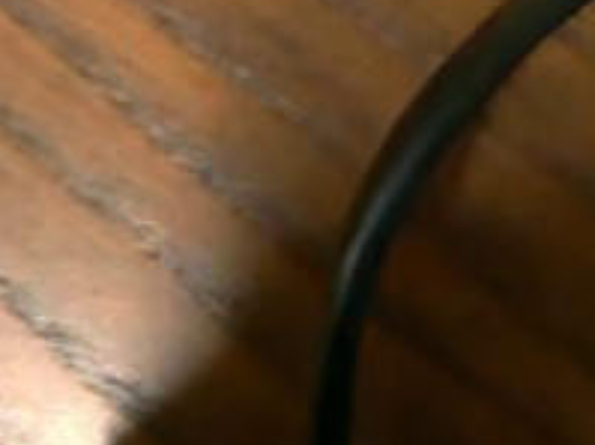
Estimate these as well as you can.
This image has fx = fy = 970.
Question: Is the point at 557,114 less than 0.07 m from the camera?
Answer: no

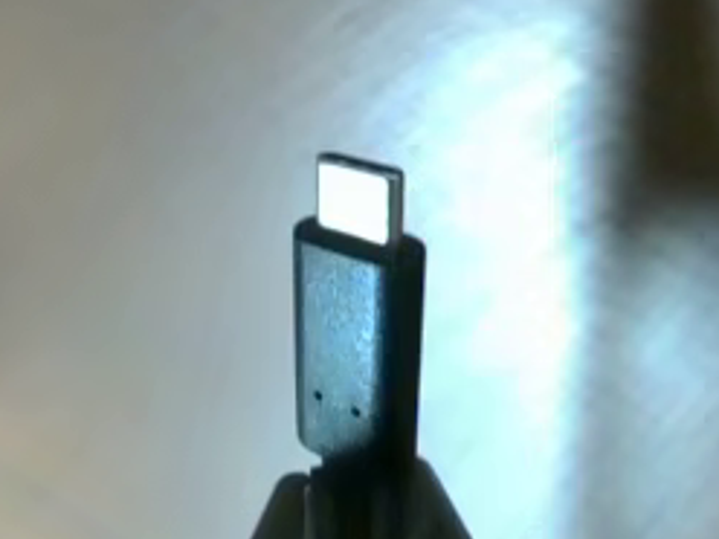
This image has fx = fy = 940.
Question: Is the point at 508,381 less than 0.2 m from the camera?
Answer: yes

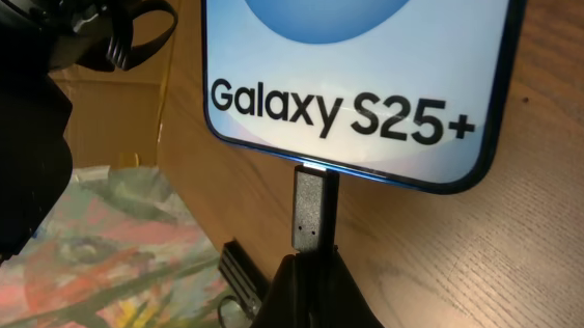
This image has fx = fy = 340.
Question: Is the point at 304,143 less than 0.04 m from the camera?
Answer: no

